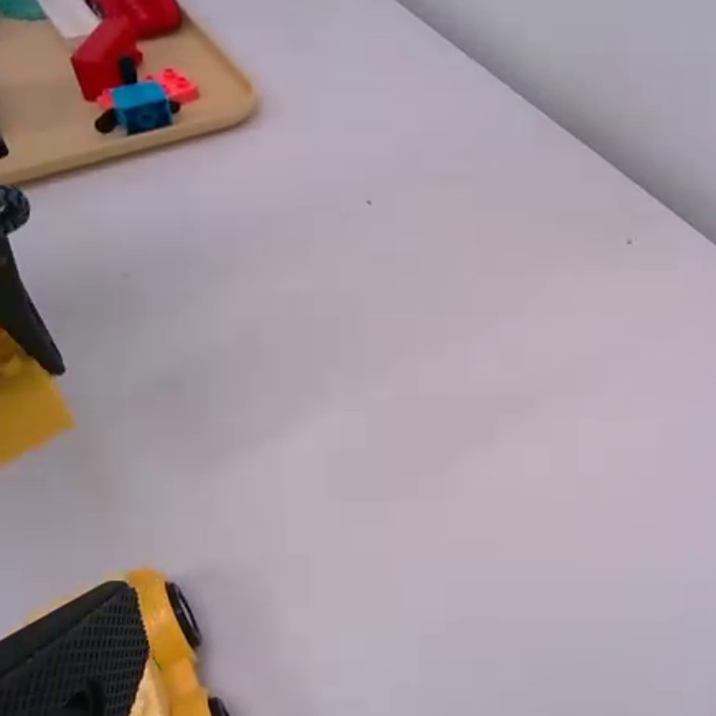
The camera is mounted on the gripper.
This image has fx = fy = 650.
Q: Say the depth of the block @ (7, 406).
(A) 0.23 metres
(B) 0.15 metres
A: (A)
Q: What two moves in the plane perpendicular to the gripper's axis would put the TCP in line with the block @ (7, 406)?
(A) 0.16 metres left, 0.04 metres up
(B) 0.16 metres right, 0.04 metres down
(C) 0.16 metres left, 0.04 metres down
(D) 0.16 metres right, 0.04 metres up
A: (C)
